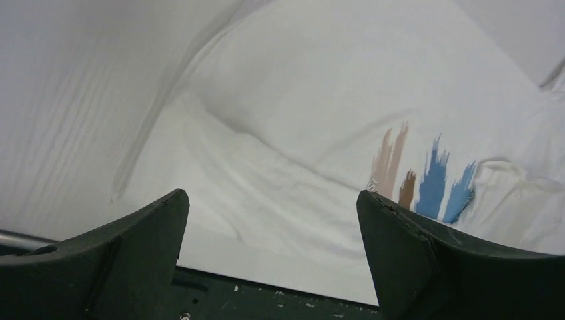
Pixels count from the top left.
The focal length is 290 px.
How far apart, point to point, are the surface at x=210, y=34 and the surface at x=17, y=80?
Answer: 14.8 centimeters
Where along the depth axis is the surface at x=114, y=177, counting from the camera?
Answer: 25.4 centimeters
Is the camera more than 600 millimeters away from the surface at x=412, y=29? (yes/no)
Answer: no
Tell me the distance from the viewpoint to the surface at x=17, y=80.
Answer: 21.3 centimeters
